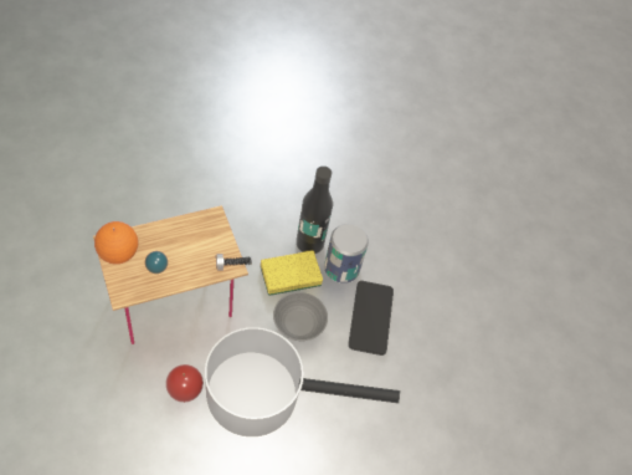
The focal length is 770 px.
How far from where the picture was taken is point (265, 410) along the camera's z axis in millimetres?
1373

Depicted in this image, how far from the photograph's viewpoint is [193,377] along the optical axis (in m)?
1.33

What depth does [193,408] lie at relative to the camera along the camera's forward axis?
1.36m

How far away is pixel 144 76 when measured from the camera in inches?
71.15

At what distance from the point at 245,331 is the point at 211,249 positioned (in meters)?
0.16

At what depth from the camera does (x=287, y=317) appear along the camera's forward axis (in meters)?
1.49

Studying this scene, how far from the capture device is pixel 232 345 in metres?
1.39

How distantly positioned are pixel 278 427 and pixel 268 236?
0.41 metres

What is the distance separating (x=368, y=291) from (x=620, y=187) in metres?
0.68

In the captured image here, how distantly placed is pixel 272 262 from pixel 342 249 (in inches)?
6.05

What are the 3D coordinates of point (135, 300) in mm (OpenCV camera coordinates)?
(-304, 106, 1281)

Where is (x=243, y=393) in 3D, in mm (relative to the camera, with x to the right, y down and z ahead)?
(-131, 283, 1387)

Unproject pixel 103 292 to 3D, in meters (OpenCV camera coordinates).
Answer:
(-0.412, 0.107, 1.473)

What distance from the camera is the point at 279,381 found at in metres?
1.41

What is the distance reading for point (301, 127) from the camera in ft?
5.82

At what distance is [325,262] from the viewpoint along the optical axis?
1537 mm
